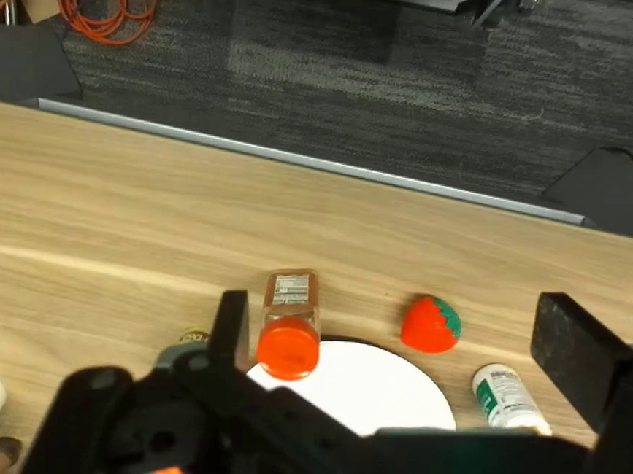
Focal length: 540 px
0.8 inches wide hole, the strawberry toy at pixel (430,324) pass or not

No

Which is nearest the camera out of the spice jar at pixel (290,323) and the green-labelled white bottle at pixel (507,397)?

The spice jar

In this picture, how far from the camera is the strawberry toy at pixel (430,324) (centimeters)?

~43.1 centimeters

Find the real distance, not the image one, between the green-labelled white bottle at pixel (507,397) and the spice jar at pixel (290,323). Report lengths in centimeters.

~20.0 centimeters

